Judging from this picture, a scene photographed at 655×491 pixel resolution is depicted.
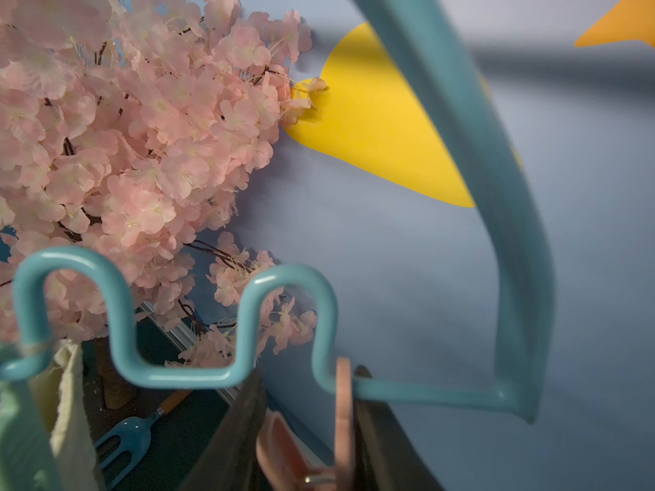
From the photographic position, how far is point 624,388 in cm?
25.6

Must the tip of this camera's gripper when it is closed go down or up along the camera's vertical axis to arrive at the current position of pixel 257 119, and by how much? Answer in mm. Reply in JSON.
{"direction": "up", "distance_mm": 156}

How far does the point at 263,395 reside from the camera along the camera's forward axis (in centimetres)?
9.3

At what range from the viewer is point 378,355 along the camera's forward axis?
1.205ft

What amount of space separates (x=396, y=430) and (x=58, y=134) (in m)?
0.316

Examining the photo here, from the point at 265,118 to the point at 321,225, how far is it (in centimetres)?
13.7

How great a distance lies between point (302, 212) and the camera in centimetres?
35.5

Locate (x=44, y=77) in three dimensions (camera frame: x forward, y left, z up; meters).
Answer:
(0.152, 0.178, 0.098)

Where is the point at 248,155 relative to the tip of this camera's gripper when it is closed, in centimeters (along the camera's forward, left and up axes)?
(15.0, 6.6, 12.4)

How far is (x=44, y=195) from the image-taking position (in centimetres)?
23.9

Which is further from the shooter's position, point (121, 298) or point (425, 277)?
point (425, 277)

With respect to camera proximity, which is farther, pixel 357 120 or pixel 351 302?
pixel 351 302

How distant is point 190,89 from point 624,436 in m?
0.471

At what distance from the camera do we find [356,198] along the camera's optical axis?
31.6 centimetres

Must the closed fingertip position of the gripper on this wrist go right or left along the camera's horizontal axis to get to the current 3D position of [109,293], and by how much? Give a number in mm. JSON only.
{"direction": "left", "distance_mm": 61}

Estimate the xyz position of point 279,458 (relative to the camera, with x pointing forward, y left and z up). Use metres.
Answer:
(0.084, 0.015, -0.058)

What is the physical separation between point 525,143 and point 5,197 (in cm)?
45.3

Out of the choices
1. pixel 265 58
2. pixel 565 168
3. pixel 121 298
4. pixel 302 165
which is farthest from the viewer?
pixel 302 165

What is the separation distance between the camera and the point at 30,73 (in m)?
0.149

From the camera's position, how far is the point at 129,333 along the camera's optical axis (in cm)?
8.9

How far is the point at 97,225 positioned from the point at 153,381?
10.00 inches

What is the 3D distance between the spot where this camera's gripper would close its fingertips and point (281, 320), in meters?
0.265

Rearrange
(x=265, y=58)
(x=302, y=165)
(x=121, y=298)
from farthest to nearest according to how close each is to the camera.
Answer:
(x=302, y=165) → (x=265, y=58) → (x=121, y=298)

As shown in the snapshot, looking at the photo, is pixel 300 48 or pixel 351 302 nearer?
pixel 300 48

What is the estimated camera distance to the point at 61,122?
8.31 inches

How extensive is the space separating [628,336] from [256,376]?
30.2 centimetres

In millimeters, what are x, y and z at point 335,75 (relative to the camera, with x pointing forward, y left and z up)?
(285, -8, 168)
